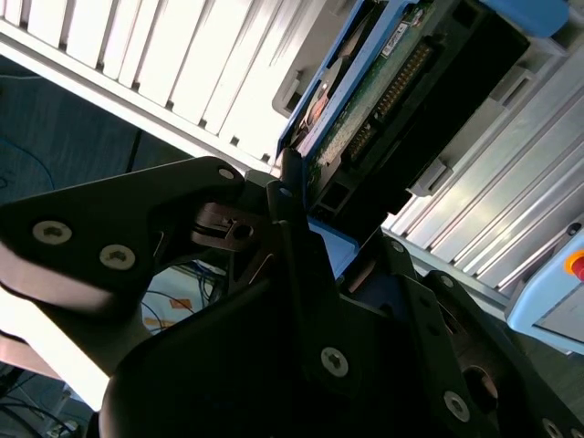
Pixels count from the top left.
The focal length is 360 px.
- farther object (the spot at (44, 188) | the disk located at (366, 100)): The spot at (44, 188)
- the spot at (316, 359)-the spot at (197, 300) closer to camera: The spot at (316, 359)
- closer to camera (the spot at (79, 106) vs the spot at (517, 194)): The spot at (517, 194)
- the spot at (133, 413) depth estimate: 52 mm
- camera depth of the spot at (57, 175): 1400 mm
- Euclidean distance the spot at (517, 194) to the spot at (44, 188): 1615 mm
